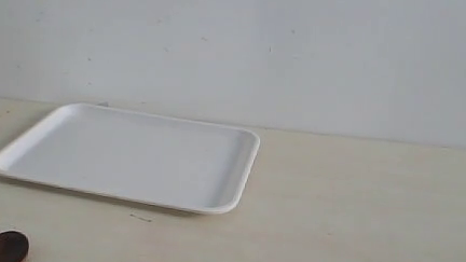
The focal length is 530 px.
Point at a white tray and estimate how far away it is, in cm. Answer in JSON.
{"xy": [168, 162], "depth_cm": 58.5}
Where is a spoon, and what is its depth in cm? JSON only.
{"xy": [2, 253], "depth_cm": 42.1}
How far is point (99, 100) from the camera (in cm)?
69.7
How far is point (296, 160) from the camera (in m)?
0.606
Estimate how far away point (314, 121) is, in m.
0.655
